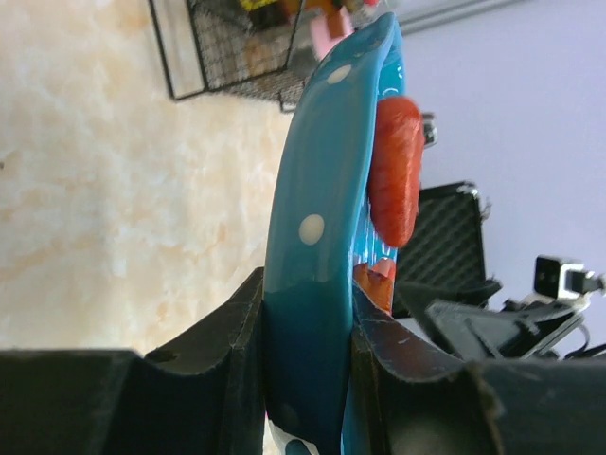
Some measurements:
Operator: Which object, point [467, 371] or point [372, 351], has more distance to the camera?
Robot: point [372, 351]
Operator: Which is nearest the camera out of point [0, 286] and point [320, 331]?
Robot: point [320, 331]
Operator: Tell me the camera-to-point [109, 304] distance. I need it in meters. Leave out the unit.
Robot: 0.285
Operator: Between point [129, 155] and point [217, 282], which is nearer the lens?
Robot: point [129, 155]
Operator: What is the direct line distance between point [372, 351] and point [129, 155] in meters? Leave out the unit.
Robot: 0.293
